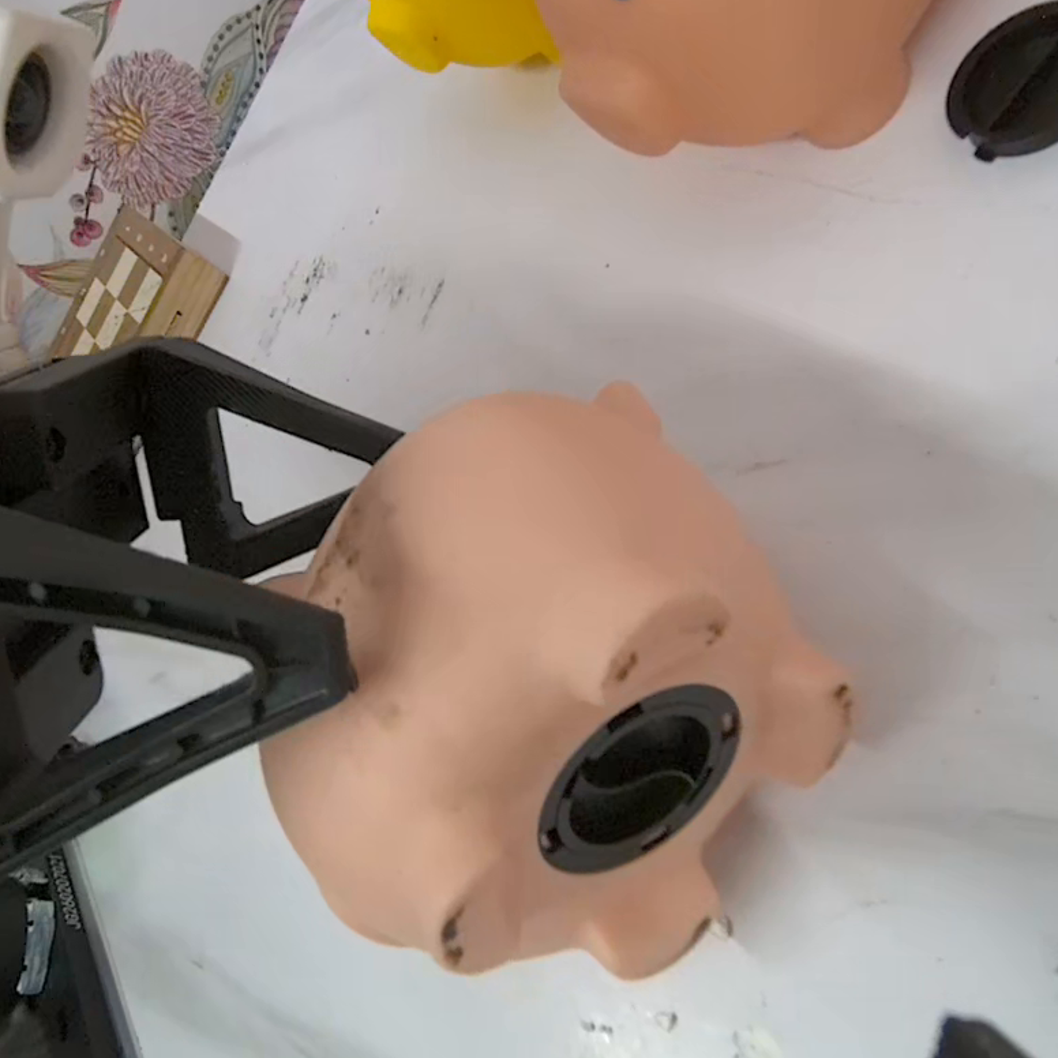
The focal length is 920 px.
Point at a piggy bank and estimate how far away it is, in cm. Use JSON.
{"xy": [586, 667], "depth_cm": 13.5}
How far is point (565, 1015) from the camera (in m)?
0.226
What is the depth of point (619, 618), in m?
0.135
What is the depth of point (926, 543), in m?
0.201
